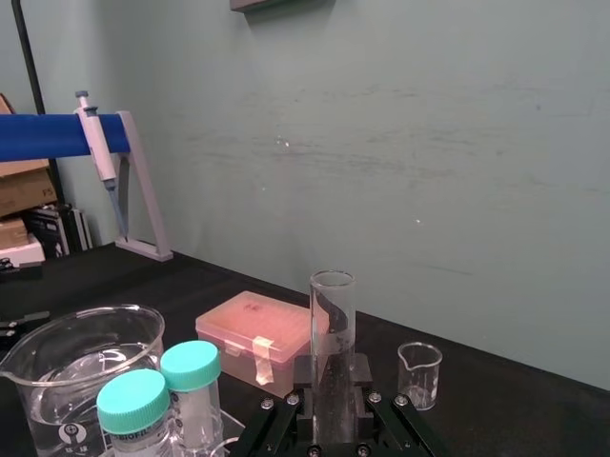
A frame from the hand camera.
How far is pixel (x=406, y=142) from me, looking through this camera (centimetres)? 70.0 centimetres
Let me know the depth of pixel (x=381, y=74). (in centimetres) 69.6 centimetres
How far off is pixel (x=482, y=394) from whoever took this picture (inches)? 14.1 inches
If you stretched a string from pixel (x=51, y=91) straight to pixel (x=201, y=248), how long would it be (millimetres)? 999 millimetres
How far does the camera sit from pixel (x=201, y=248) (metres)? 1.180 metres
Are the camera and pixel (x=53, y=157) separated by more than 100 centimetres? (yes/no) no
